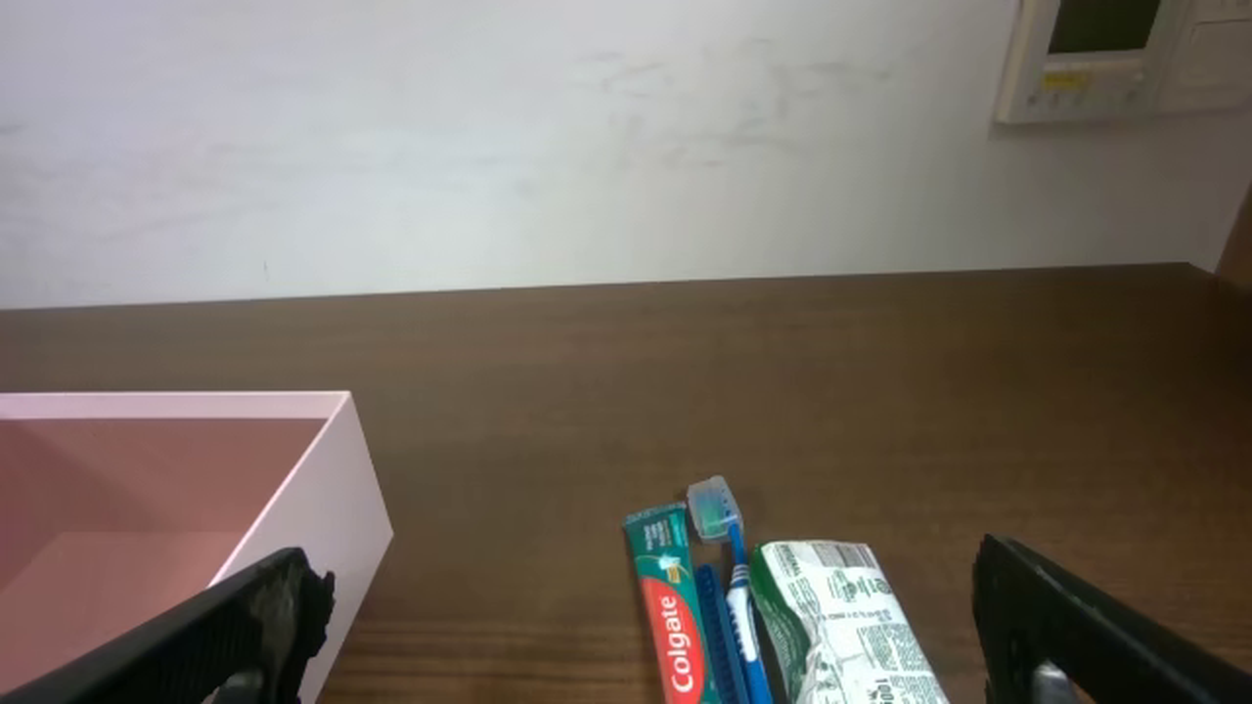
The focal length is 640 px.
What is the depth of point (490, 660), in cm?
27.6
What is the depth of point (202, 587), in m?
0.316
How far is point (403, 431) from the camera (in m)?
0.428
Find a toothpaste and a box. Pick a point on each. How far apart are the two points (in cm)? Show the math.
Toothpaste: at (654, 527), depth ≈ 32.5 cm
Box: at (163, 485), depth ≈ 33.0 cm
Gap across the image ≈ 25.8 cm
Depth gap = 33.0 − 32.5 = 0.5 cm
Total distance = √(gap across the image² + depth gap²) = √(25.8² + 0.5²) = 25.8 cm
